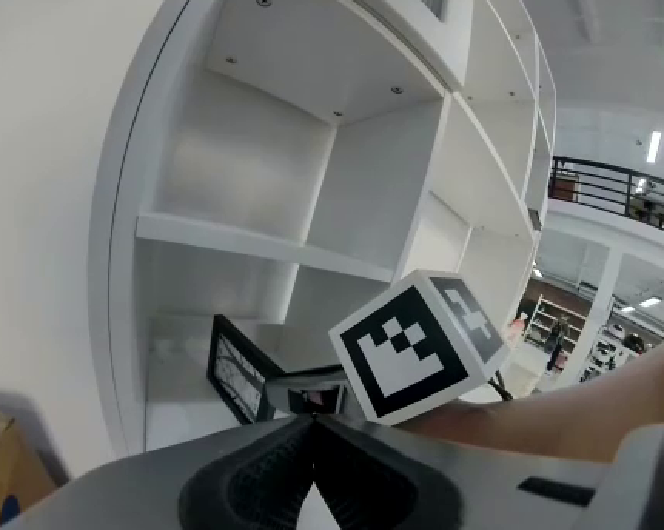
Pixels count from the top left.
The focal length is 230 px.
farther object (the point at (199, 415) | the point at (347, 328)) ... the point at (199, 415)
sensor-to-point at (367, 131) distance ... 361 mm
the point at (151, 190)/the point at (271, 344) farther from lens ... the point at (271, 344)
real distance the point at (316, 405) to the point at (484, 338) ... 123 mm
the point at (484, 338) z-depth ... 109 mm
